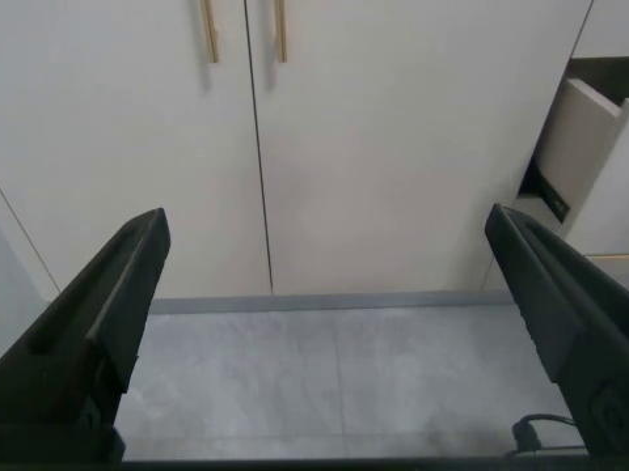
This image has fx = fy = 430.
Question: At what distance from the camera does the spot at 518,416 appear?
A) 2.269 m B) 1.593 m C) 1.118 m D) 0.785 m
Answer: D

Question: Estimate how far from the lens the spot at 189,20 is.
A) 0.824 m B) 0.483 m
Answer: B

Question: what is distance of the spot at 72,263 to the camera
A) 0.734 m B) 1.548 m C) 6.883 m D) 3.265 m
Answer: A

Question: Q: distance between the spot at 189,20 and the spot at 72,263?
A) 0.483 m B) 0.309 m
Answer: A

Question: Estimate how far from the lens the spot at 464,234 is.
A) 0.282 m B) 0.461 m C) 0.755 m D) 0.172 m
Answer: C

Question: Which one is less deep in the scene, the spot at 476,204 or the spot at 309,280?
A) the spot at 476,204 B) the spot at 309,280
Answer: A

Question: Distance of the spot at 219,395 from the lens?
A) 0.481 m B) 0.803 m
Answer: B

